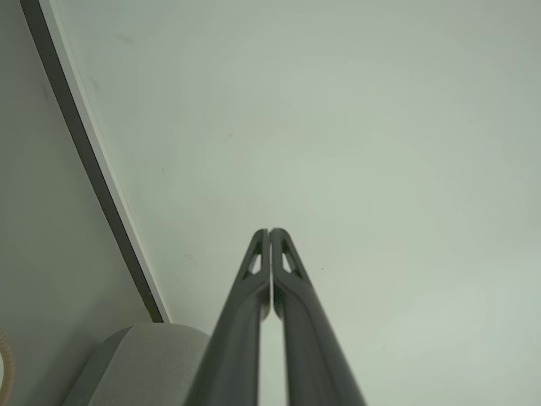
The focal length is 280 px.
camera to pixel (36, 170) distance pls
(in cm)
53.9 cm.
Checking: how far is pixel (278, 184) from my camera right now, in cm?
68.0 cm from the camera.
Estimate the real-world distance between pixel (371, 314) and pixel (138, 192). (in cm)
It comes to 80.4 cm.
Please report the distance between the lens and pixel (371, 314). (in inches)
Roughly 35.1 in from the viewpoint.
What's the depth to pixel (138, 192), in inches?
That's 27.7 in.
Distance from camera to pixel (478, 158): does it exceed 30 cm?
Yes
